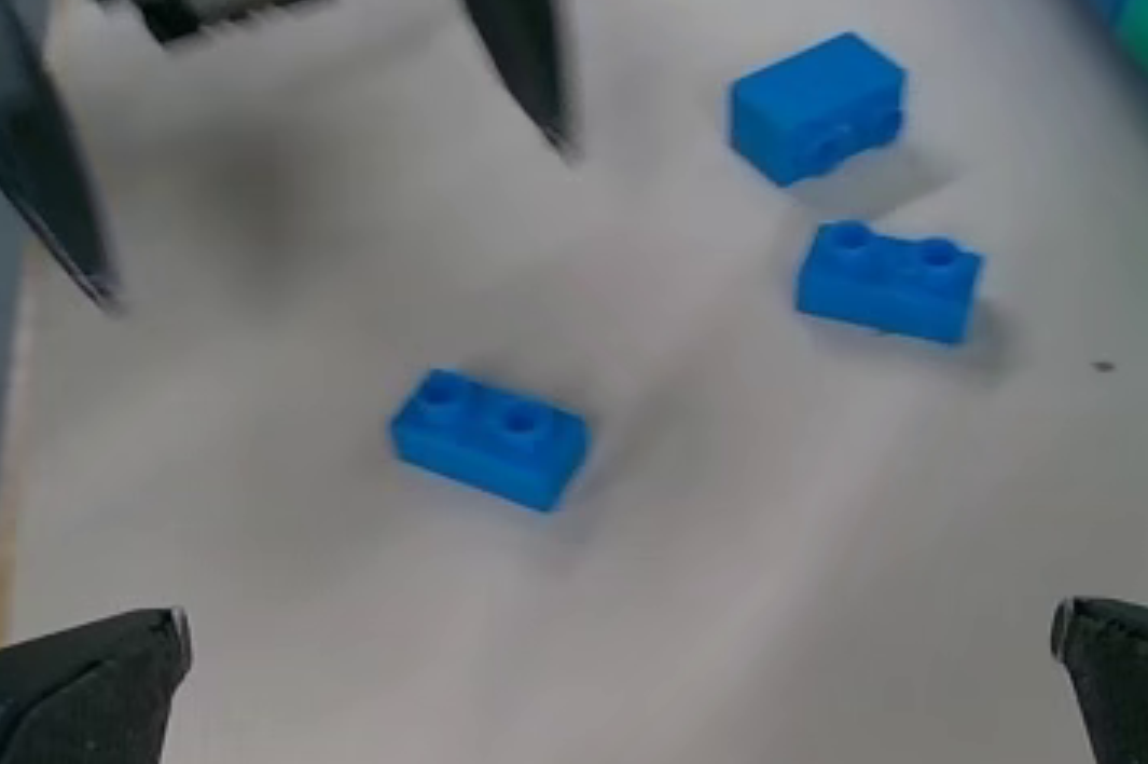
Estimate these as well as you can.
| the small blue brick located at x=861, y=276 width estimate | 0.6 in |
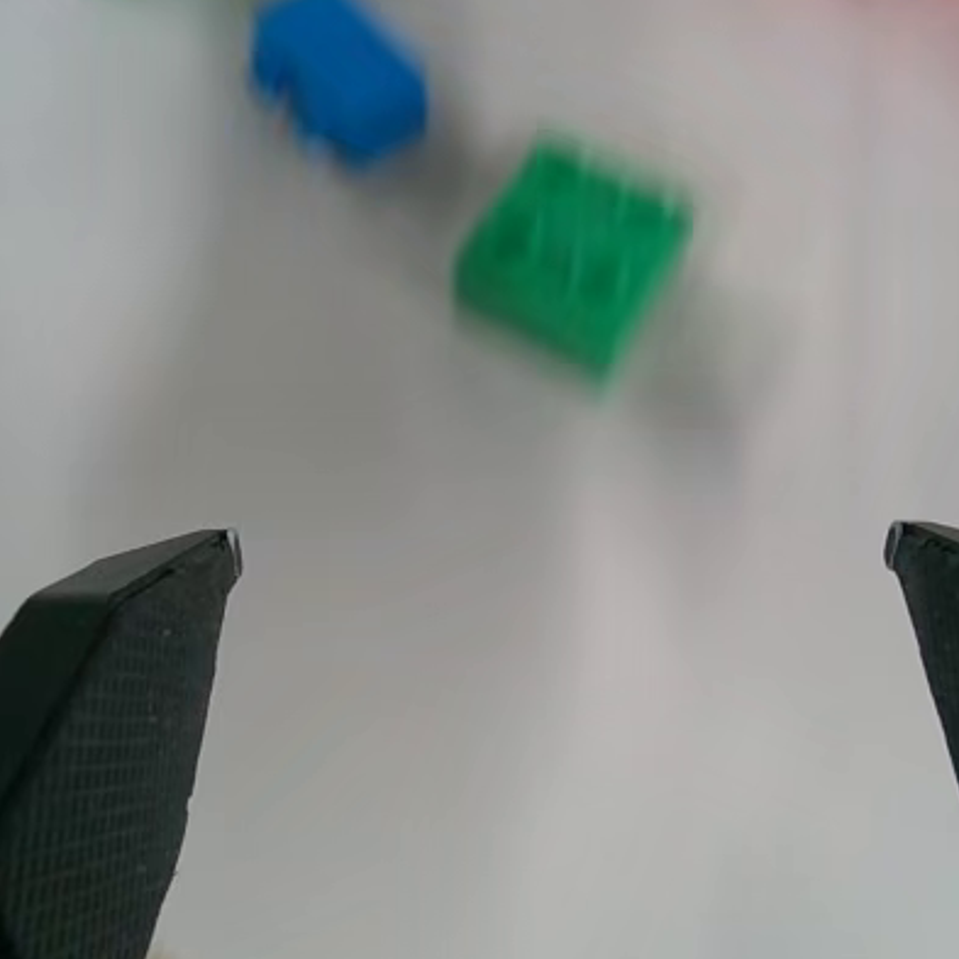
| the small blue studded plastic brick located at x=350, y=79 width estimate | 0.9 in |
